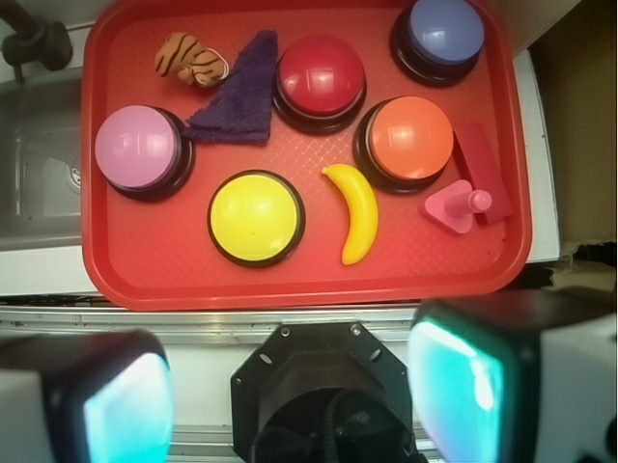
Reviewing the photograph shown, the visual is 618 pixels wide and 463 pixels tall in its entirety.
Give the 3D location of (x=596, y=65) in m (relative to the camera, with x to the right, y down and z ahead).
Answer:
(0.279, -0.158, 0.252)

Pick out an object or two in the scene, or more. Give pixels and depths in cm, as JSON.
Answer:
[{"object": "yellow banana", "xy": [357, 213], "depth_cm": 27.6}, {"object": "dark blue cloth", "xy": [239, 92], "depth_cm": 27.8}, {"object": "red tray", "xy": [291, 284], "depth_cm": 28.9}, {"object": "yellow button", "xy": [256, 217], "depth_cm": 25.7}, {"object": "orange button", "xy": [410, 140], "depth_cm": 26.2}, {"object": "red button", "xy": [321, 78], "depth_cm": 26.1}]

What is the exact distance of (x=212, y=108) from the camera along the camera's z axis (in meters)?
0.277

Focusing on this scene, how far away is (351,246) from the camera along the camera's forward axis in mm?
279

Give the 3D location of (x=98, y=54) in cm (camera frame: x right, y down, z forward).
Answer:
(-18.7, -17.5, 28.7)

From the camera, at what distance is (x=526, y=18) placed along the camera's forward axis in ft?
0.859

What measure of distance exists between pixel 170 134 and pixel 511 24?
33.7 centimetres

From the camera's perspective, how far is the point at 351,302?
11.08 inches

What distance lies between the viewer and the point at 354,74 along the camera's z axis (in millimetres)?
263

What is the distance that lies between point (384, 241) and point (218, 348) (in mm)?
179

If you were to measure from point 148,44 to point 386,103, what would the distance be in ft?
0.769

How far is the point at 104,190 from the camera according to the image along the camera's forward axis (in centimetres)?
28.8

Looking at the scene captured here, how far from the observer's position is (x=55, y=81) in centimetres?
29.8

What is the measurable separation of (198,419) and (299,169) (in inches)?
9.69

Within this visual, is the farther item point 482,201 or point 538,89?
point 538,89

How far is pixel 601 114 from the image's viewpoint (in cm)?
25.7
